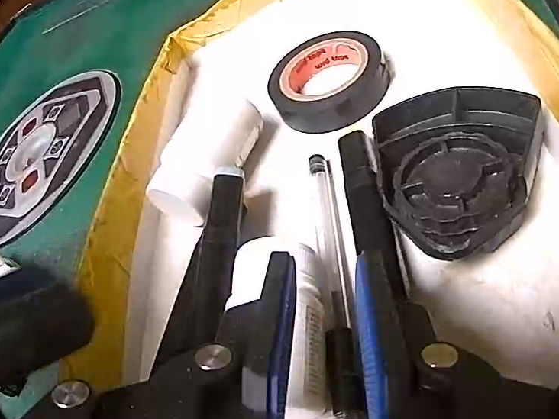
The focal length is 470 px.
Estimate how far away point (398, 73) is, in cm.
22.4
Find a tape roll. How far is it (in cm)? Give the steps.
Position in the image: (312, 111)
Edges: (272, 101), (385, 64)
Size in the image = √((385 - 272)² + (101 - 64)²) = 119 px
Real size ≈ 5.8 cm
Depth = focal length · real size / size in the image = 470 · 5.8 / 119 = 22.9 cm
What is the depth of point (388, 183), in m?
0.164
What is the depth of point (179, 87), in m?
0.283
